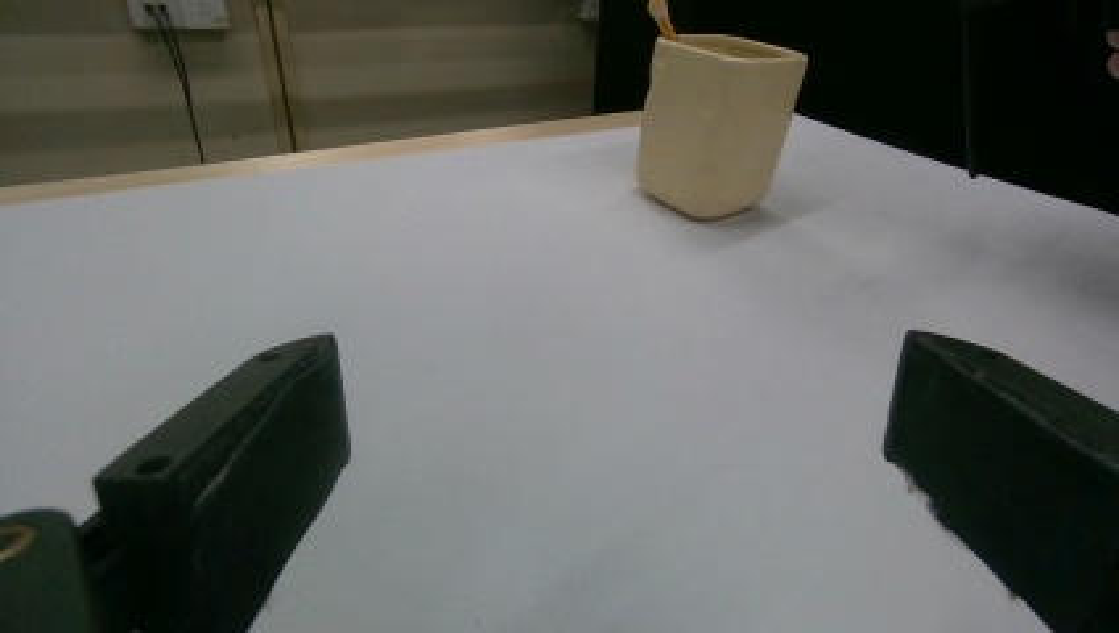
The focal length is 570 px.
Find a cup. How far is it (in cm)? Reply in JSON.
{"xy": [724, 80], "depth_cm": 35.2}
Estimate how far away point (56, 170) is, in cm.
116.1
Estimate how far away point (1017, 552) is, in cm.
7.2
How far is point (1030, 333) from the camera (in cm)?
32.5
